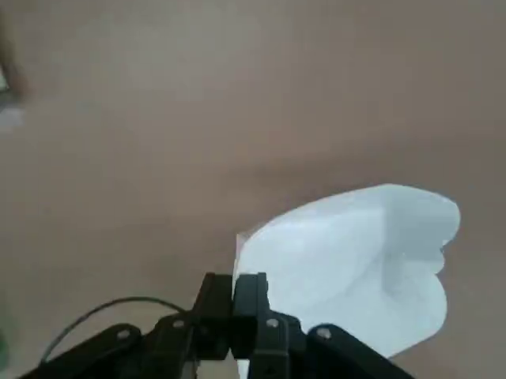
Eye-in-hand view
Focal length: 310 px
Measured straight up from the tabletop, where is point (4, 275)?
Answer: 0 millimetres
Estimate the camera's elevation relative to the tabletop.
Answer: 359 millimetres
